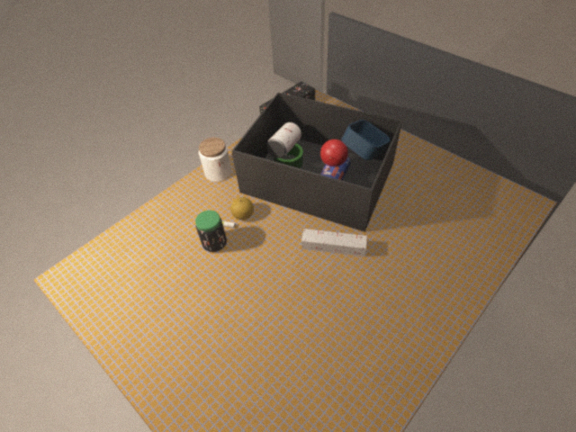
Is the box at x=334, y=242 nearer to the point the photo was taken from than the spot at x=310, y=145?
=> Yes.
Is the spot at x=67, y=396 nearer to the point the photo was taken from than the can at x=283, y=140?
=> No.
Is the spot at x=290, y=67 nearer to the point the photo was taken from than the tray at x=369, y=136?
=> No.
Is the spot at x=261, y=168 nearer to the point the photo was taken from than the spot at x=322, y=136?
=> Yes.
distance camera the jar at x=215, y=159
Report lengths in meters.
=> The jar at x=215, y=159 is at a depth of 1.22 meters.
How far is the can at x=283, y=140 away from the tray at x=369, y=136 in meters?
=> The can at x=283, y=140 and the tray at x=369, y=136 are 0.26 meters apart.
